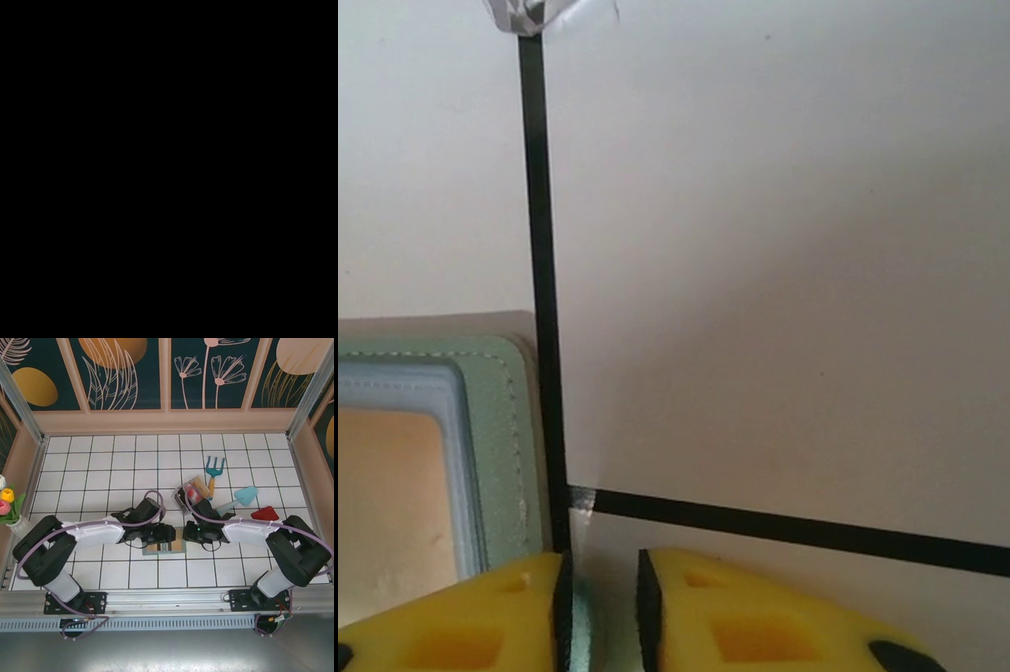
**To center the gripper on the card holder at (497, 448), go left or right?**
Easy: left.

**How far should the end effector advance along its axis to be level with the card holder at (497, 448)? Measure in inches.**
Roughly 0.5 inches ahead of the tips.

